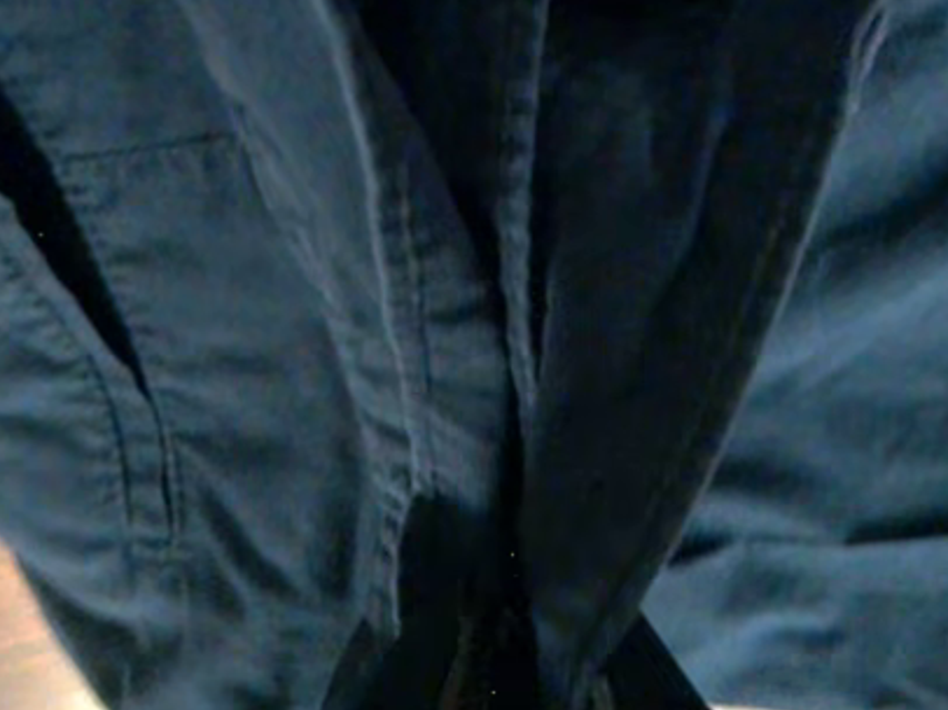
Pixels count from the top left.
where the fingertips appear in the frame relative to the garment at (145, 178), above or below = Below
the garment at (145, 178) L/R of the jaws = Left
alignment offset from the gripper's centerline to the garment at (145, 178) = Left 9.8 cm and up 2.2 cm
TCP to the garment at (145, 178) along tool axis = 11.7 cm
